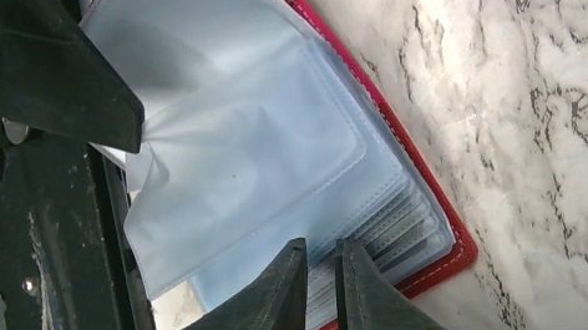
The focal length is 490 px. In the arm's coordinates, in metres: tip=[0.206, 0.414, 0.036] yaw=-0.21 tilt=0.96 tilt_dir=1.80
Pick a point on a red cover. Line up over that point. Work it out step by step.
Red cover: pixel (462, 248)
Where the gripper would land: (335, 247)
Gap right in the image ≈ 0.036 m
Gap up in the image ≈ -0.001 m
Image right, in the arm's axes = (cos(yaw), sin(yaw)) = (cos(-0.21), sin(-0.21)) = (0.978, -0.208)
Image up, in the arm's axes = (-sin(yaw), cos(yaw)) = (0.208, 0.978)
Move = gap right · image right + gap up · image up = 0.036 · (0.978, -0.208) + (-0.001) · (0.208, 0.978) = (0.035, -0.008) m
Target = tip + move = (0.206, 0.414) + (0.035, -0.008) = (0.241, 0.406) m
Distance to move = √(0.035² + (-0.008)²) = 0.036 m
Lined up already (within 0.02 m)? 0.036 ≥ 0.02, so no
